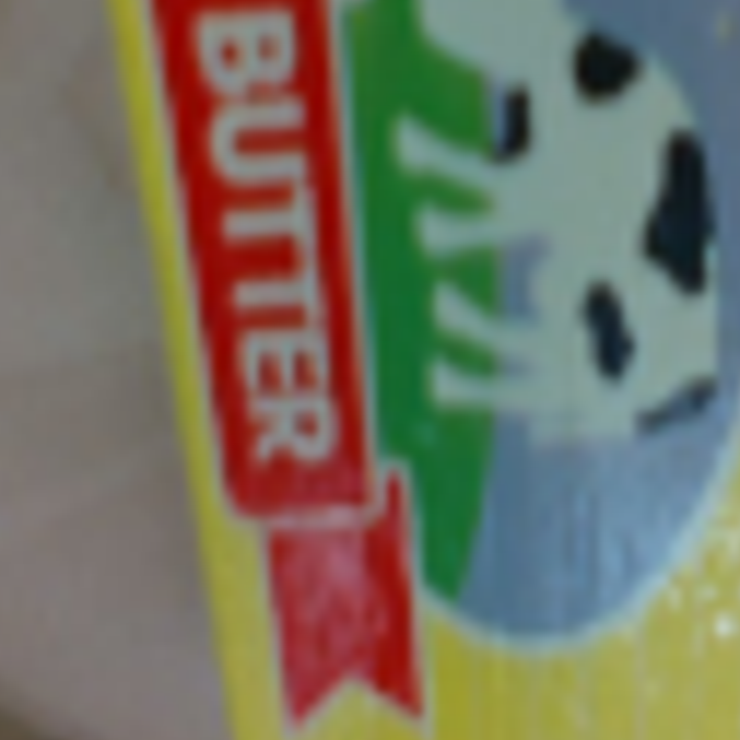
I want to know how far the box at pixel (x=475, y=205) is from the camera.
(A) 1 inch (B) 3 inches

B

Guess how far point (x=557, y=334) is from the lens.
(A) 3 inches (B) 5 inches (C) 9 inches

A

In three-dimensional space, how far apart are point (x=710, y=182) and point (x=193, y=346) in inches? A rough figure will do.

1 inch

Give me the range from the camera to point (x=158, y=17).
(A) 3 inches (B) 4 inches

A

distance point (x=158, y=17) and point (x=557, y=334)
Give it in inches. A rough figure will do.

1 inch

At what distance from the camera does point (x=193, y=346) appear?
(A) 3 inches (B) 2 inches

A

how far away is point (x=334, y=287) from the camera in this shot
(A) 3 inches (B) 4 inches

A

